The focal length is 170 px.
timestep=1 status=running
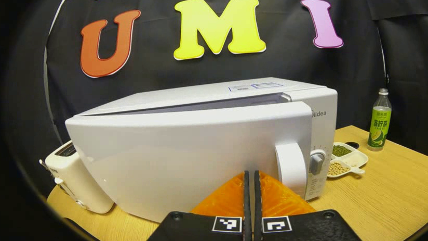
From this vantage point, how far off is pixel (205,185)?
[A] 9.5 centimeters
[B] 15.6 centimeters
B
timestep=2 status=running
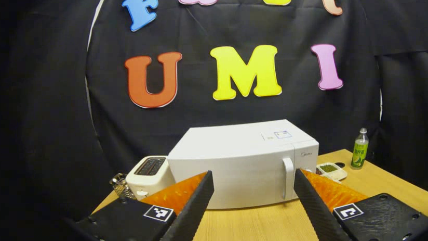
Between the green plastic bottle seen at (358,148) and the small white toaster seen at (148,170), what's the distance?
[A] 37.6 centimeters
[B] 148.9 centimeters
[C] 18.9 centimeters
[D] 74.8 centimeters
D
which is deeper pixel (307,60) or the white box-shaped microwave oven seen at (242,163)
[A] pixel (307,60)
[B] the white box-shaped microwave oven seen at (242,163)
A
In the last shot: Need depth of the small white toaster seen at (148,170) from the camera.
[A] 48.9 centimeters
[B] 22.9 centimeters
A
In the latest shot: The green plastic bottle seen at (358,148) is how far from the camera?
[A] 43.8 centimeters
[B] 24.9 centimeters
A
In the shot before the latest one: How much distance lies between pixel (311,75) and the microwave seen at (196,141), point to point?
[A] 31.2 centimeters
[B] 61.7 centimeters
B
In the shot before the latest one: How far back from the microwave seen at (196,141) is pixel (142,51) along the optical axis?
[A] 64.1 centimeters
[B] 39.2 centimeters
B
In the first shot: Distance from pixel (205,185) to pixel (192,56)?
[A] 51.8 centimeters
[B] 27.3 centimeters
A
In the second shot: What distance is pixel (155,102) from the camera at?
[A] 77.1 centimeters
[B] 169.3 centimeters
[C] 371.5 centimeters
A
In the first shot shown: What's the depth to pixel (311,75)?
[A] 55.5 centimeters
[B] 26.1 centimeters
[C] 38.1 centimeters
A
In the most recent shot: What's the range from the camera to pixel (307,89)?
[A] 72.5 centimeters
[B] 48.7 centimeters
A
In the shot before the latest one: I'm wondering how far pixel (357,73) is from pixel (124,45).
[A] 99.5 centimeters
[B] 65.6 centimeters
A
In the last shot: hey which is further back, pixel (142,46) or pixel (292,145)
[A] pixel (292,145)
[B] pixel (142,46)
B
